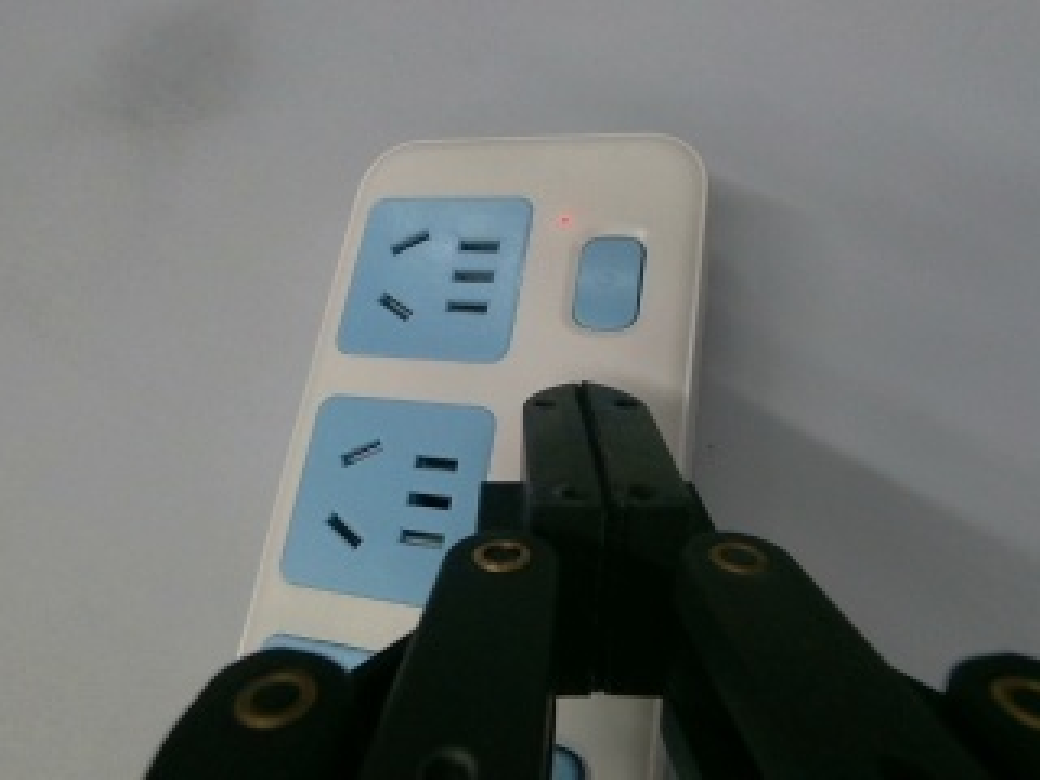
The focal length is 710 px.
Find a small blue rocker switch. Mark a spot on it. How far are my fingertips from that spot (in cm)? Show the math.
Where the fingertips would meet: at (561, 431), depth ~ 11.2 cm
Small blue rocker switch: at (609, 281), depth ~ 12.3 cm
Forward = object depth - fingertip depth = 12.3 - 11.2 = 1.1 cm
Right of the fingertips ~ 0.9 cm
Down from the fingertips ~ -2.5 cm
Distance = sqrt(forward**2 + right**2 + down**2) = sqrt(1.1**2 + 0.9**2 + (-2.5)**2) = 2.9 cm
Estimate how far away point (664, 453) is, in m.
0.083
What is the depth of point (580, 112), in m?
0.172
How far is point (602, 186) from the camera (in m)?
0.130
